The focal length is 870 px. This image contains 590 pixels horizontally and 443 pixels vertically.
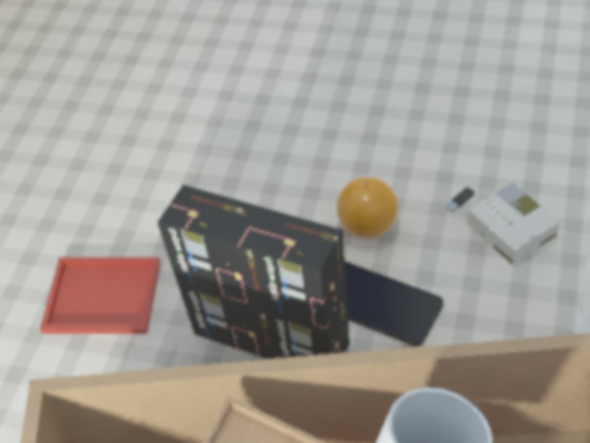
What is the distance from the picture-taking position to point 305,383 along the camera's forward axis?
0.80 metres

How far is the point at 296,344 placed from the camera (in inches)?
36.61

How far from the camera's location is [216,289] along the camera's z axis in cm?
91.6

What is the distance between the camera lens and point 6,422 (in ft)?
3.16
